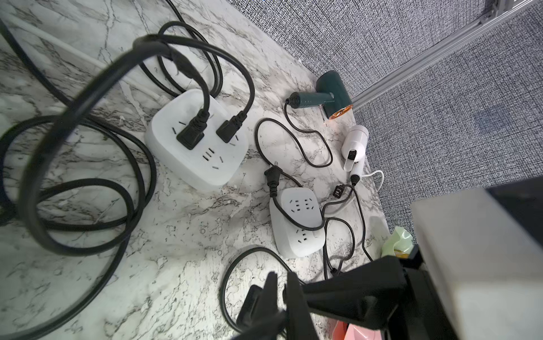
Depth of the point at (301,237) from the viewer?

Roughly 275 millimeters

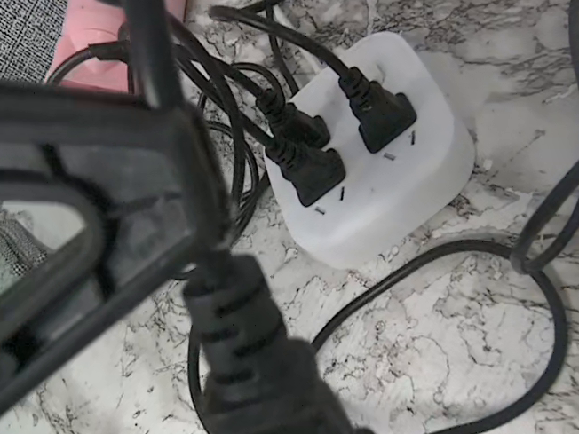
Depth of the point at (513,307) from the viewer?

Roughly 252 millimeters

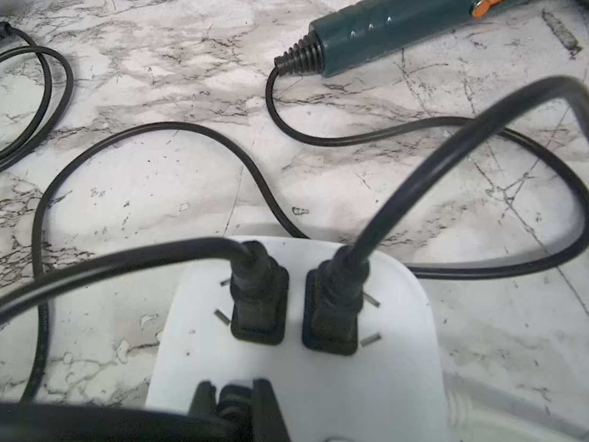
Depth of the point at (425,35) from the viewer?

Roughly 214 millimeters

